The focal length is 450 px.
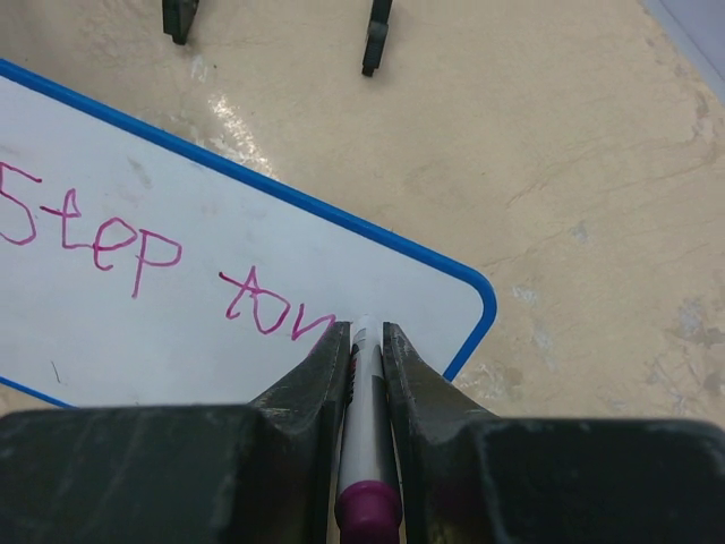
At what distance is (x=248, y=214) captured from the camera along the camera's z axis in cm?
20.2

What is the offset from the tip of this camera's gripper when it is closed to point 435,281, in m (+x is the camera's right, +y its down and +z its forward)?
(0.030, -0.017, 0.053)

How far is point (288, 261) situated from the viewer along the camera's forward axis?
0.686 ft

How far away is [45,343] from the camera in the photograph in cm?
26.6

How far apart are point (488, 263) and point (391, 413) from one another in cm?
25.0

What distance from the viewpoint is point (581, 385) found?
327 millimetres

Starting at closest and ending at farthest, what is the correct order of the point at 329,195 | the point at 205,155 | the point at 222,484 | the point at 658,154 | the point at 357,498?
the point at 222,484
the point at 357,498
the point at 205,155
the point at 329,195
the point at 658,154

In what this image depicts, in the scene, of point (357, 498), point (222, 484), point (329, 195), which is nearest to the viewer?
point (222, 484)

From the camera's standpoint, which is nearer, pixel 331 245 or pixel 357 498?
pixel 357 498

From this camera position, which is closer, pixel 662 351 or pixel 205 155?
pixel 205 155

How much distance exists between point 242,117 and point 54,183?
0.160 m

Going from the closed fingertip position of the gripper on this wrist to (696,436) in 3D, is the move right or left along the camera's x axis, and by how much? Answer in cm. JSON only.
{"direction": "right", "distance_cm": 2.6}

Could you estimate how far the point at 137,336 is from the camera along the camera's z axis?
25.0 cm

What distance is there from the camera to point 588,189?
35.1cm

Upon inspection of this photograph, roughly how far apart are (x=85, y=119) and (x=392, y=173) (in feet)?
0.675

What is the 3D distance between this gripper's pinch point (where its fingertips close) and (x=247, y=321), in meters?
0.102

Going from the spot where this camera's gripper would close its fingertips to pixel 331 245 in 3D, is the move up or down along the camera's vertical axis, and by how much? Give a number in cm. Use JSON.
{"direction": "up", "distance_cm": 3.3}

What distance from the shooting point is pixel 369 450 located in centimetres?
8.8

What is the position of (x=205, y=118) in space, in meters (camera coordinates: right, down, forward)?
(-0.126, -0.122, 0.338)

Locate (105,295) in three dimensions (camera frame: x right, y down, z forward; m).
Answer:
(-0.144, 0.009, 0.240)

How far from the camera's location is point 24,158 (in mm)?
207

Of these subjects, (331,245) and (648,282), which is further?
(648,282)

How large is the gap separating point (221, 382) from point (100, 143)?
138mm

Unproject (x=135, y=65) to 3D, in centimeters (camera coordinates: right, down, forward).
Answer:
(-18.2, -16.5, 34.0)

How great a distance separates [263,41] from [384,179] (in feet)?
0.487

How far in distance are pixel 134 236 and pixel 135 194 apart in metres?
0.022

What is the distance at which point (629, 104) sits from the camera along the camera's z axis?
14.38 inches
